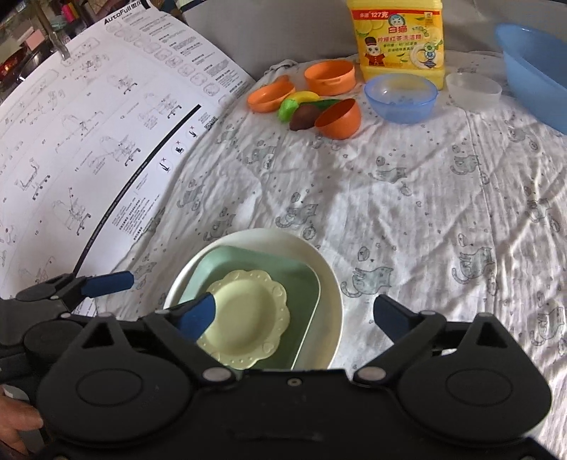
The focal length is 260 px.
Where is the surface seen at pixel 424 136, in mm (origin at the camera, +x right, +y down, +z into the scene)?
(171, -127, 297)

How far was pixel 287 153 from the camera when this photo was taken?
35.2 cm

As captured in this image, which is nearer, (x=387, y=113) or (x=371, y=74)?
(x=387, y=113)

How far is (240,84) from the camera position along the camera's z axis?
595mm

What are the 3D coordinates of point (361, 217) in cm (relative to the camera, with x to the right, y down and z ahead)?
(6.9, -1.7, 26.2)

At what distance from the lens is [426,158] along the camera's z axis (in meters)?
0.279

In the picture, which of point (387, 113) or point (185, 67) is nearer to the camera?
point (387, 113)

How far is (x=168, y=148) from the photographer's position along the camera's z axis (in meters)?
0.446

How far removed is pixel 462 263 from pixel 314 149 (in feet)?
0.767

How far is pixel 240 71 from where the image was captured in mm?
605

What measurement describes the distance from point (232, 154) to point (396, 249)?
292mm

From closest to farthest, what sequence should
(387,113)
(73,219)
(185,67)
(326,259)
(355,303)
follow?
(355,303)
(326,259)
(387,113)
(73,219)
(185,67)

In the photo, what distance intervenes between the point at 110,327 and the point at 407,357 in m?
0.091

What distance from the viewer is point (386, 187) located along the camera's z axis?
267 millimetres

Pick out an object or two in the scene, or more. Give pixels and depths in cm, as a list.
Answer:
- green square plate (301,293): 22.4 cm
- white round plate (329,279): 21.7 cm
- small cream scalloped plate (247,318): 23.2 cm

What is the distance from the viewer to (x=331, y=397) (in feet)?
0.161

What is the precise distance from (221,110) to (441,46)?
46.8cm

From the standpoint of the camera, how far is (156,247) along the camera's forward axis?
0.344 metres
